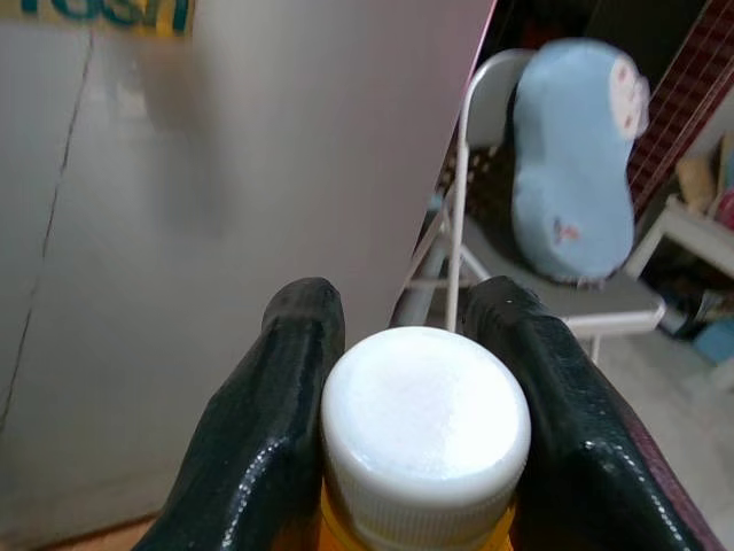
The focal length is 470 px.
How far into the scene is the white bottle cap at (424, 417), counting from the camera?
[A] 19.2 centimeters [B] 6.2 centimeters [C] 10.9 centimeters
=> [B] 6.2 centimeters
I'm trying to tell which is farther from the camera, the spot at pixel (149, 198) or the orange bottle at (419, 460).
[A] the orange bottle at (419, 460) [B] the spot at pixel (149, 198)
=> [B] the spot at pixel (149, 198)
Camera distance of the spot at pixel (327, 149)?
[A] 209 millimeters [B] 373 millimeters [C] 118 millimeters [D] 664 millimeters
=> [B] 373 millimeters
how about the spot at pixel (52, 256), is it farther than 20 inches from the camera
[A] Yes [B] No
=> [B] No
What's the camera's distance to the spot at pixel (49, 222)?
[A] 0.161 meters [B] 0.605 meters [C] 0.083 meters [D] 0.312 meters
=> [D] 0.312 meters
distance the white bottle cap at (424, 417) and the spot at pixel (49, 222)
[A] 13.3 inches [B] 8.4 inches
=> [A] 13.3 inches
